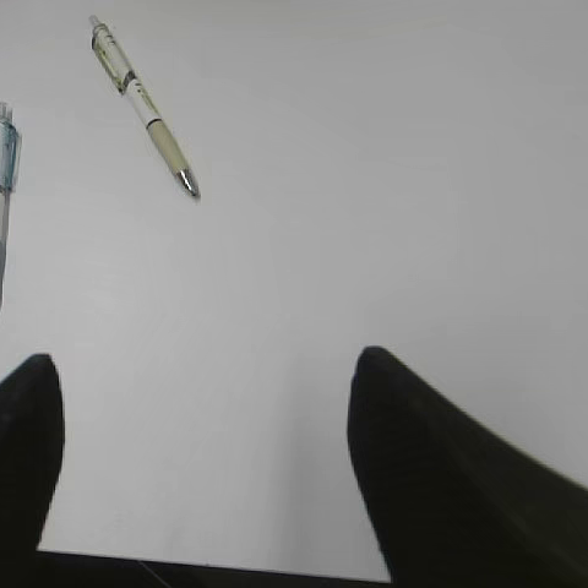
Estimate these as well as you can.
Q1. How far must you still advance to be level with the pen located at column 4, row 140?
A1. 0.267 meters

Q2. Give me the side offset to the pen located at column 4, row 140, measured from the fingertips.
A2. 0.118 meters to the left

